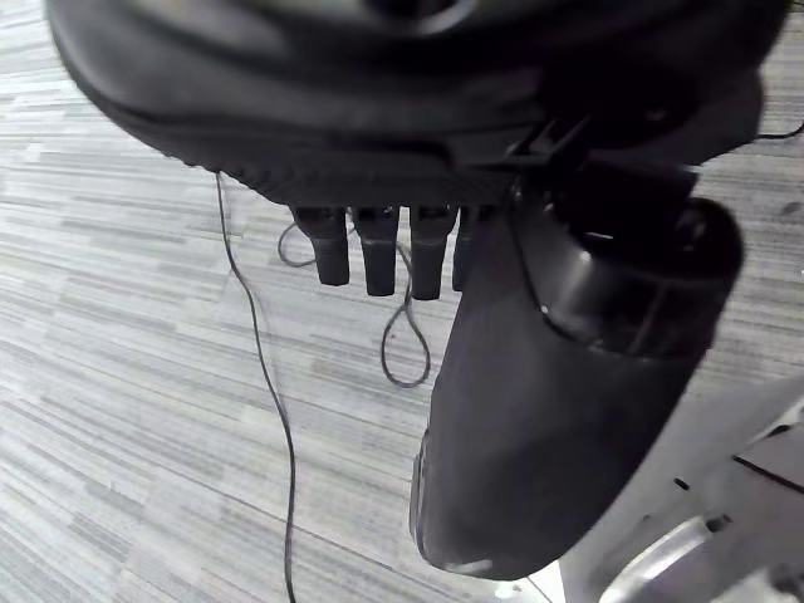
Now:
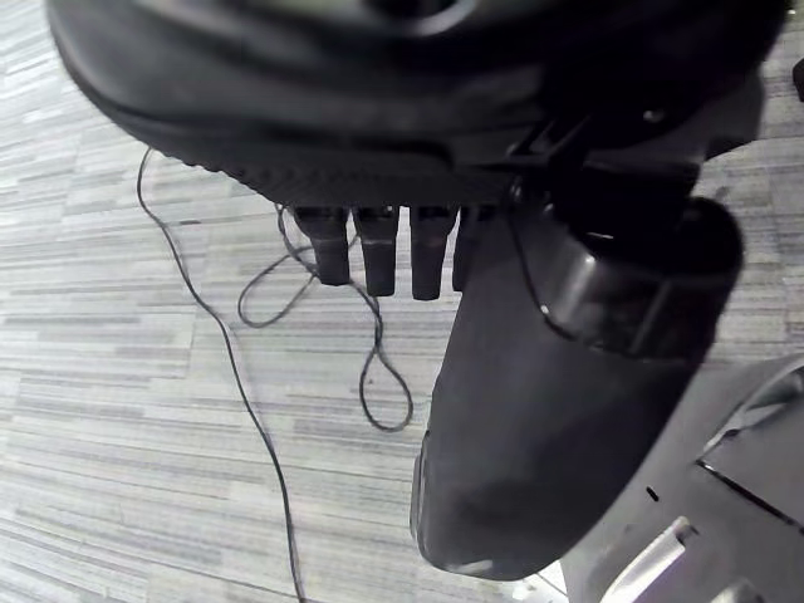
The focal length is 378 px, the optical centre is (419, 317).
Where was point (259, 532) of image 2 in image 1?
[262, 456]
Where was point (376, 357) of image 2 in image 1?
[403, 314]
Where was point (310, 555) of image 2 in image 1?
[306, 486]
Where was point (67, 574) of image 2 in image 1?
[78, 463]
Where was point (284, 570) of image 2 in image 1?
[278, 495]
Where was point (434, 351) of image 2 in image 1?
hidden
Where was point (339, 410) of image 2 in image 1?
[358, 357]
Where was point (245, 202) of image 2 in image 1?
hidden
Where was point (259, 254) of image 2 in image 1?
hidden
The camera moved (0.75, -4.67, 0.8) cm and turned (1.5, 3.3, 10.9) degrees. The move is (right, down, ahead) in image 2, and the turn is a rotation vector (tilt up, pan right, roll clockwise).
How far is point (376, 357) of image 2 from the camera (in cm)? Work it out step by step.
Match in image 1: (403, 314)
Lens distortion: small
With the camera's turn undone = (403, 314) rotated by (-1.5, -3.3, -10.9) degrees = (382, 329)
Shift in y = 329 − 357 = -28 px
Pixels from centre = 329 − 317 = 12 px
Depth = (focal length × move down − pixels from centre × move ahead) / shift = (378 × (-4.67) − 12 × 0.8) / (-28) = (-1765.26 − 9.6) / (-28) = -1774.86 / (-28) = 63.4 cm
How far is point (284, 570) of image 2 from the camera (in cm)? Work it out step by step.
Match in image 1: (278, 495)
Lens distortion: small
With the camera's turn undone = (278, 495) rotated by (-1.5, -3.3, -10.9) degrees = (289, 538)
Shift in y = 538 − 570 = -32 px
Pixels from centre = 538 − 317 = 221 px
Depth = (focal length × move down − pixels from centre × move ahead) / shift = (378 × (-4.67) − 221 × 0.8) / (-32) = (-1765.26 − 176.8) / (-32) = -1942.06 / (-32) = 60.7 cm
